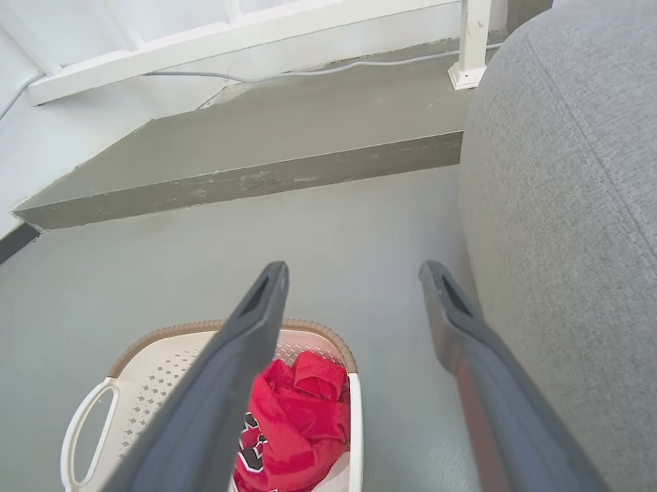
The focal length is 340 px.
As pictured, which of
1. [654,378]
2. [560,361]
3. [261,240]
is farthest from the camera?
[261,240]

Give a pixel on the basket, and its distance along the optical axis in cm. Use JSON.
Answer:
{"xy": [157, 382], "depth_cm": 41.3}

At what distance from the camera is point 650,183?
0.147 metres

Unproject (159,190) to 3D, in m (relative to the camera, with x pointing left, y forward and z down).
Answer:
(0.340, 0.685, -0.111)

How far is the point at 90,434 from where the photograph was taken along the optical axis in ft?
1.600

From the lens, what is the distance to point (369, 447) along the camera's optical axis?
0.389 metres

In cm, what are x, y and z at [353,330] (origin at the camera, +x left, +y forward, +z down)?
(-3.7, 47.3, 12.0)

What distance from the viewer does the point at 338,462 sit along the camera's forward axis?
1.079 feet

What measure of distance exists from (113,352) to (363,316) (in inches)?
16.44

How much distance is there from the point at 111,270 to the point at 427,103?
689 mm

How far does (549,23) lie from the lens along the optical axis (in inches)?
9.49

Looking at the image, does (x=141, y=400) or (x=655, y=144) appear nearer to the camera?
(x=655, y=144)

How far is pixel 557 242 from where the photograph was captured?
183mm

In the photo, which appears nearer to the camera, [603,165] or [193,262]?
[603,165]

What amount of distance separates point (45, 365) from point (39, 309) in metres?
0.137

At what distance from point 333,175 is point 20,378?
656mm

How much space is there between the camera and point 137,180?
2.281ft

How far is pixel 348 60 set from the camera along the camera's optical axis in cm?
80.0
